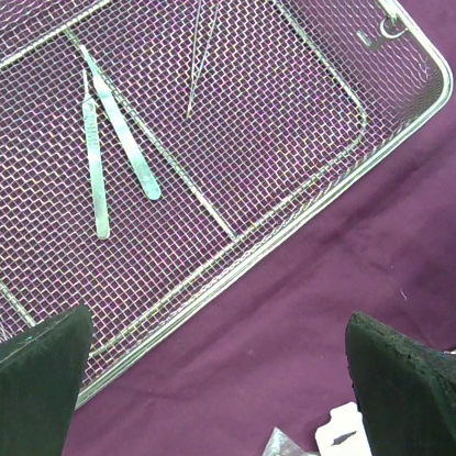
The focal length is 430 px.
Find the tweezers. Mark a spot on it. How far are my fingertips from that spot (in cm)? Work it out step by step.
Where the fingertips would meet: pixel (214, 321), depth ≈ 14.9 cm
Tweezers: pixel (148, 184), depth ≈ 31.7 cm
Forward = object depth - fingertip depth = 31.7 - 14.9 = 16.8 cm
Right of the fingertips ≈ -5.0 cm
Down from the fingertips ≈ -7.9 cm
Distance = √(forward² + right² + down²) = √(16.8² + (-5.0)² + (-7.9)²) = 19.2 cm
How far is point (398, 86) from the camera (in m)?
0.334
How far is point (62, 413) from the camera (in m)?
0.124
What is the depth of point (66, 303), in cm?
30.2
